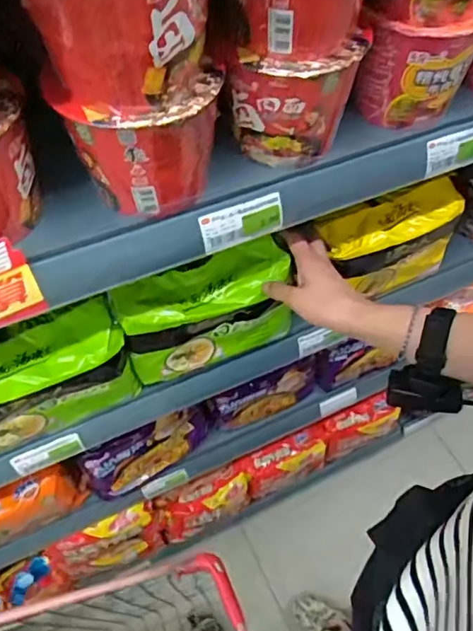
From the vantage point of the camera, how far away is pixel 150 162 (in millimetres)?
412

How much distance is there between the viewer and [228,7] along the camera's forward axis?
1.282 feet

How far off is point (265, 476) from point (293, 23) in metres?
0.887

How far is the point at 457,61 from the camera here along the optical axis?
0.464 m

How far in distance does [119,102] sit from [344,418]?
877 millimetres

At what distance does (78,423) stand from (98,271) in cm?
26.8

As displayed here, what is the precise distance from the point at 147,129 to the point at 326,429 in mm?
852

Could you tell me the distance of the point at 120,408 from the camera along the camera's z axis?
2.261 ft

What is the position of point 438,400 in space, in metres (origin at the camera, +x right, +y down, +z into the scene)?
(0.193, 0.081, 0.505)

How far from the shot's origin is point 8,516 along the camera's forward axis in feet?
2.579

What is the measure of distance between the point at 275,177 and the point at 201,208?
80 mm

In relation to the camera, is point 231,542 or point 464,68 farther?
point 231,542

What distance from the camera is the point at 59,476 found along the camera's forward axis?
0.818 m

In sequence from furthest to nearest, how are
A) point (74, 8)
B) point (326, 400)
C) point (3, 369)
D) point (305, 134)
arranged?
point (326, 400) > point (3, 369) > point (305, 134) > point (74, 8)

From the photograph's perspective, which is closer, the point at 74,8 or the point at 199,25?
the point at 74,8

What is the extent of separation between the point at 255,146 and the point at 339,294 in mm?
162

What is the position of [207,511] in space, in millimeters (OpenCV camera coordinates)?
(-54, 379, 1052)

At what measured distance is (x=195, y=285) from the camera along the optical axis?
1.998ft

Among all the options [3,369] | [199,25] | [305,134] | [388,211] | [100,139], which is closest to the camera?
[199,25]

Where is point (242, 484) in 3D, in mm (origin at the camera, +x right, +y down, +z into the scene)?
(14, 335, 1080)

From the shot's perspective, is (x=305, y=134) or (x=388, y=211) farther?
(x=388, y=211)

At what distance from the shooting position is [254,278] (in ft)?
1.977

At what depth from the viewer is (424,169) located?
54.1cm
